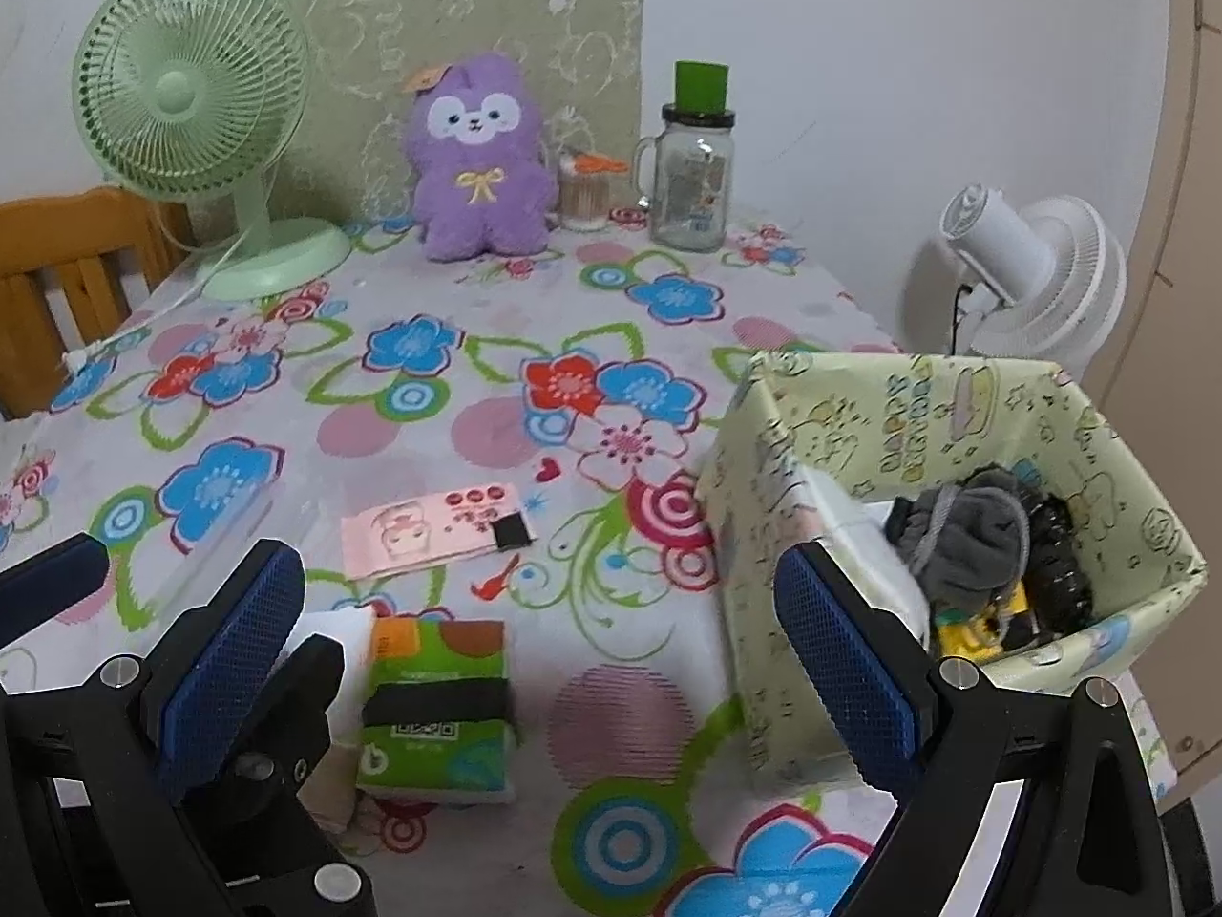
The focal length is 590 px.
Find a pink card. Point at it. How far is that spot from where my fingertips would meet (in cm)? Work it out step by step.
Where the fingertips would meet: at (542, 544), depth ~ 12.9 cm
Pink card: at (423, 530), depth ~ 27.3 cm
Forward = object depth - fingertip depth = 27.3 - 12.9 = 14.4 cm
Right of the fingertips ~ -5.6 cm
Down from the fingertips ~ 3.5 cm
Straight-line distance = sqrt(forward**2 + right**2 + down**2) = sqrt(14.4**2 + (-5.6)**2 + 3.5**2) = 15.8 cm
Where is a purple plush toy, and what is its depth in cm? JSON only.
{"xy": [486, 190], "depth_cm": 52.2}
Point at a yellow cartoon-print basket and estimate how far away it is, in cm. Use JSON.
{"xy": [889, 427], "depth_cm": 23.7}
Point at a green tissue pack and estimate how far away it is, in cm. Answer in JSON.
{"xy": [438, 737], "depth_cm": 17.4}
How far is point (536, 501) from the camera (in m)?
0.299
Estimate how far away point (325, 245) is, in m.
0.555
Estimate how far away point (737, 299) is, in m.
0.479
